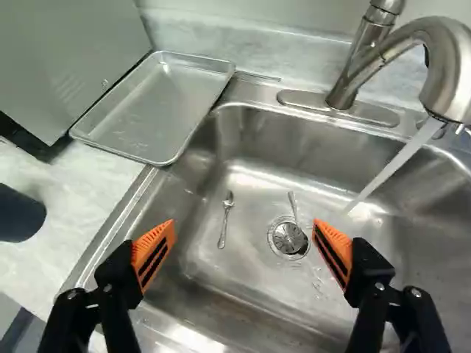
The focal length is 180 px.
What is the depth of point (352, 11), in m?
0.324
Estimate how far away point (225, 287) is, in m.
0.417
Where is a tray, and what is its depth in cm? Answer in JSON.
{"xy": [144, 121], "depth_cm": 37.6}
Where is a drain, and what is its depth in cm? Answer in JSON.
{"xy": [288, 242], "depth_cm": 47.0}
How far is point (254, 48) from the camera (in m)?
0.412
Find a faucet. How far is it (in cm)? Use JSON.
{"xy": [430, 32], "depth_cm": 15.5}
